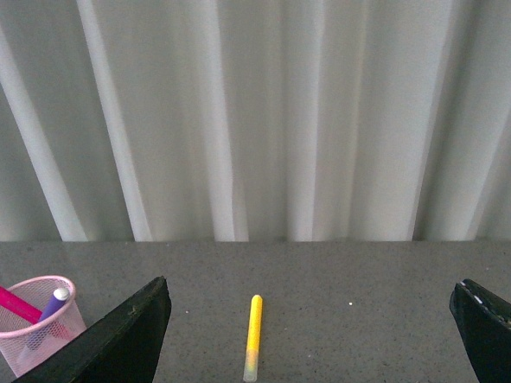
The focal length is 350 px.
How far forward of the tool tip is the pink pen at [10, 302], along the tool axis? 19.7 cm
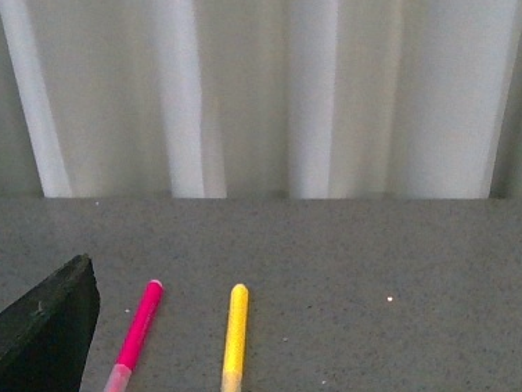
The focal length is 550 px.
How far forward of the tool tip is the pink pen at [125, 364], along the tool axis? 21.4 cm
